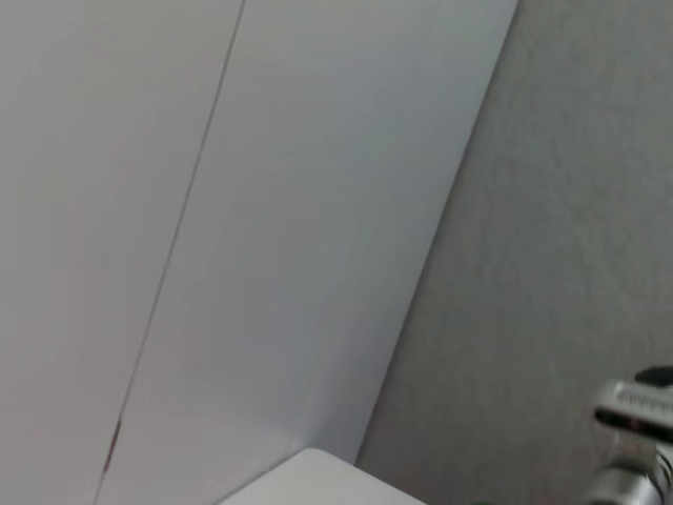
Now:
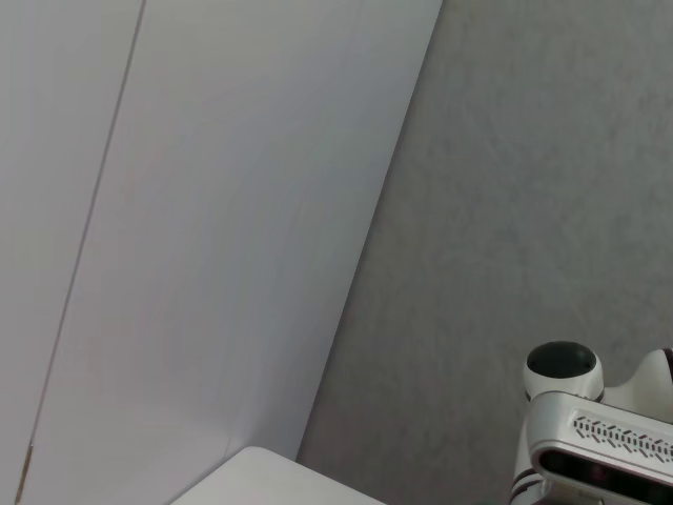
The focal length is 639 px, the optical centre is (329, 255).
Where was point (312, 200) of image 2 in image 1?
[376, 213]
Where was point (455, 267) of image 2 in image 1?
[517, 284]
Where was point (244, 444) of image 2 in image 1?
[304, 445]
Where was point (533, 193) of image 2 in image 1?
[598, 212]
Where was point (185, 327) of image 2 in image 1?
[256, 325]
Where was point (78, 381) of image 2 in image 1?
[162, 365]
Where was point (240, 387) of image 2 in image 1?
[303, 389]
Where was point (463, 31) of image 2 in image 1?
[528, 53]
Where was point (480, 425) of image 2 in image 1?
[539, 444]
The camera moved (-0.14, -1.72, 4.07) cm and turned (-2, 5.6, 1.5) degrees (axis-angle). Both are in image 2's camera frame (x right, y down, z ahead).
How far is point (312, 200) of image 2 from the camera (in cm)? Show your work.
Match in image 1: (376, 213)
Lens distortion: small
With the camera's turn undone = (376, 213) rotated by (2, -5.6, -1.5) degrees = (312, 190)
Parallax in y = 190 - 200 = -10 px
Pixels from centre = 190 - 255 = -65 px
Depth = (focal length × move down - pixels from centre × move ahead) / parallax = (639 × (-1.72) - (-65) × 4.07) / (-10) = (-1099.08 - (-264.55)) / (-10) = -834.53 / (-10) = 83.5 cm
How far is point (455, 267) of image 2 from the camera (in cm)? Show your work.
Match in image 1: (517, 284)
Lens distortion: small
With the camera's turn undone = (517, 284) rotated by (2, -5.6, -1.5) degrees = (451, 257)
Parallax in y = 257 - 267 = -10 px
Pixels from centre = 257 - 255 = 2 px
Depth = (focal length × move down - pixels from centre × move ahead) / parallax = (639 × (-1.72) - 2 × 4.07) / (-10) = (-1099.08 - 8.14) / (-10) = -1107.22 / (-10) = 110.7 cm
